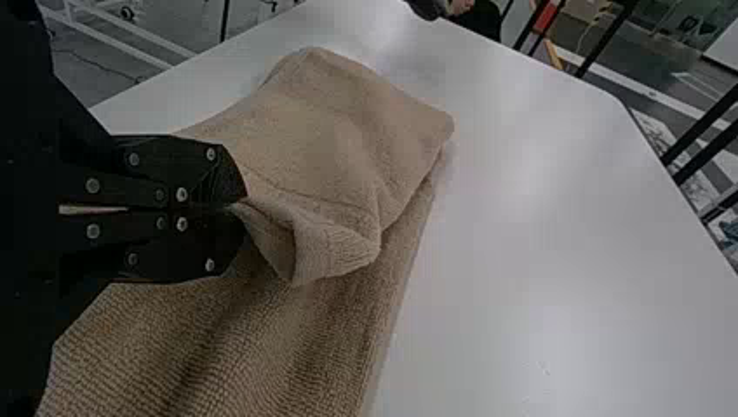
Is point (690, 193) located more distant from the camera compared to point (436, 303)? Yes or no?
Yes.
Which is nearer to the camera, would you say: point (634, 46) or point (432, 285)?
Point (432, 285).
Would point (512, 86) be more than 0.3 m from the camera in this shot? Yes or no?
Yes.
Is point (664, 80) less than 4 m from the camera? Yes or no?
No.
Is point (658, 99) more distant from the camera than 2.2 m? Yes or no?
Yes.
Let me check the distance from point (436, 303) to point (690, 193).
Around 3.37 m.
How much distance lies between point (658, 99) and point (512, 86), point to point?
Around 5.26 m.
